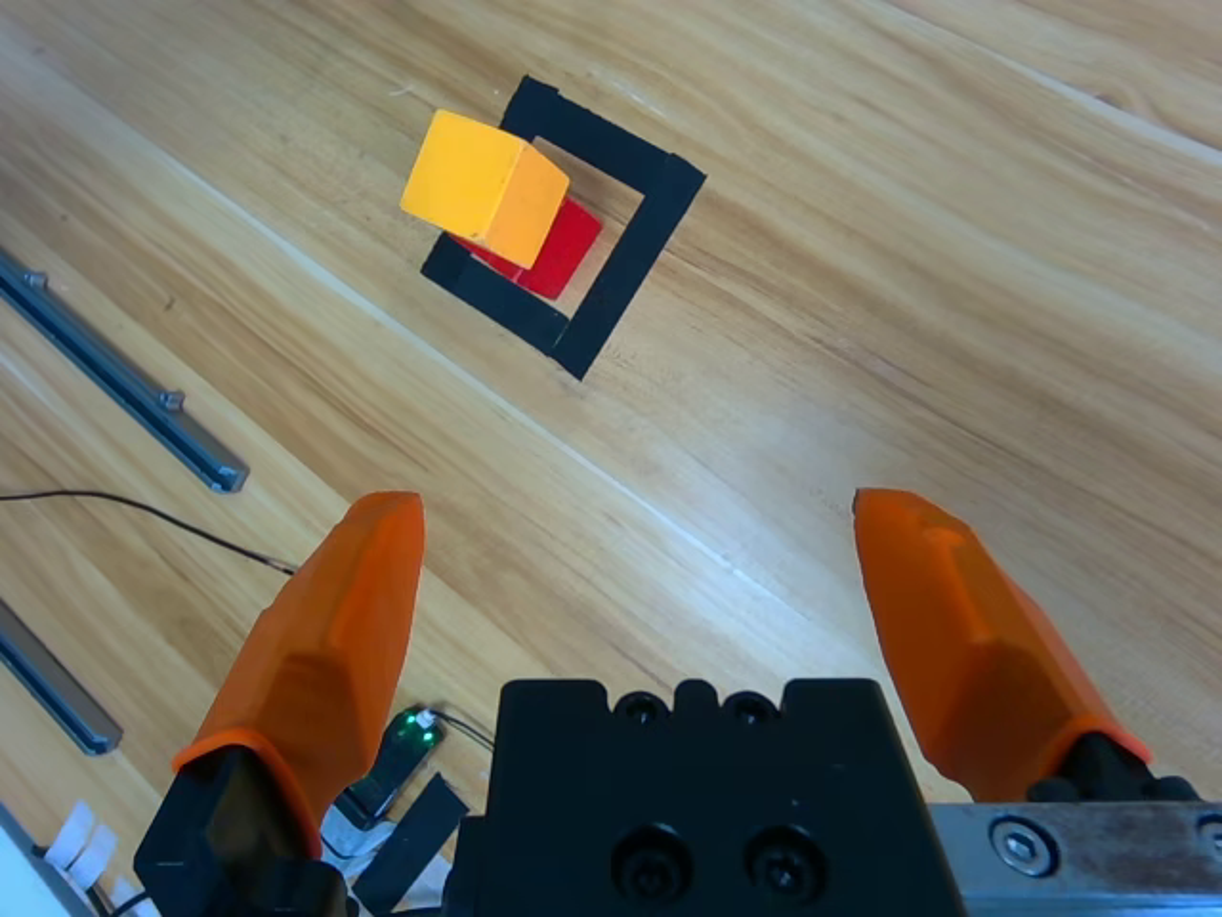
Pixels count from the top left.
How long is the yellow cube from one end to the other? Reply in plain English.
=> I'd guess 54 millimetres.
For my depth test, please say which of the yellow cube and the square at (669, 180) is the farther object. Reply in plain English.
=> The square is more distant.
will need to grip the yellow cube, how wide is it
Reply in plain English.
=> Around 38 millimetres across.
